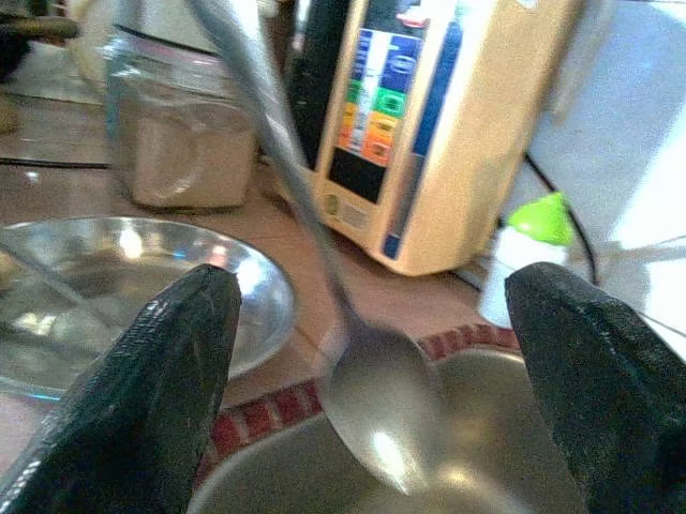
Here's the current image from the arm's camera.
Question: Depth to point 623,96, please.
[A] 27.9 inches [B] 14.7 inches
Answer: [B] 14.7 inches

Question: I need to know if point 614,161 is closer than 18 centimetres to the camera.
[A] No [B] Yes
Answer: [A] No

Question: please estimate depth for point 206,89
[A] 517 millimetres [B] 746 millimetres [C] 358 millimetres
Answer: [C] 358 millimetres

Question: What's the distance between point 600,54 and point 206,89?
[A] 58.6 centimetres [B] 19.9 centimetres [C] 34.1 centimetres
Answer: [C] 34.1 centimetres

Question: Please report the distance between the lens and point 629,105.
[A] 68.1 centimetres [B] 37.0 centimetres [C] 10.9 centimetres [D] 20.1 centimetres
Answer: [B] 37.0 centimetres

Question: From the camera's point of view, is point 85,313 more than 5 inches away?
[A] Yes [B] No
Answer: [A] Yes

